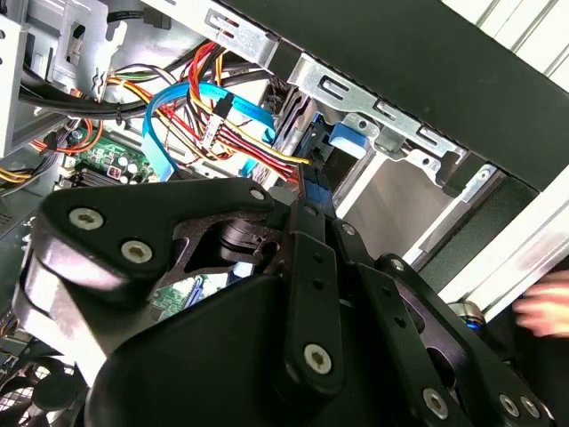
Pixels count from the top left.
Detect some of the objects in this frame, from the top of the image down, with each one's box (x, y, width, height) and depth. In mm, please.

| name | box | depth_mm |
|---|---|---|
| black cable | [107, 11, 37, 12] | 255 |
| black cable | [204, 56, 56, 22] | 222 |
| black cable | [20, 65, 61, 38] | 195 |
| black cable | [221, 70, 50, 17] | 227 |
| blue ribbon cable | [141, 82, 135, 99] | 127 |
| black cable | [19, 92, 127, 28] | 245 |
| white cable connector | [200, 114, 25, 35] | 148 |
| green circuit board | [74, 129, 82, 53] | 313 |
| green circuit board | [151, 279, 43, 42] | 402 |
| black cooling fan | [0, 357, 85, 70] | 324 |

